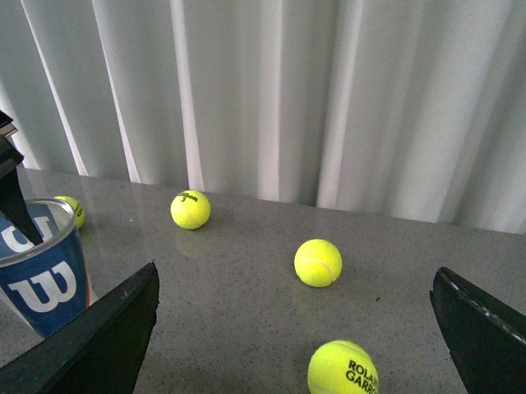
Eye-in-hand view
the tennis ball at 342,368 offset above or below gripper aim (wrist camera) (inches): 8.4 down
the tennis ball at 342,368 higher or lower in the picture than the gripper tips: lower
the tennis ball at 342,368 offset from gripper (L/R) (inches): 2.5 right
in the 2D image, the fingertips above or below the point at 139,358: above
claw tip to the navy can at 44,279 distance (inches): 9.1
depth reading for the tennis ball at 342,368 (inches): 11.7
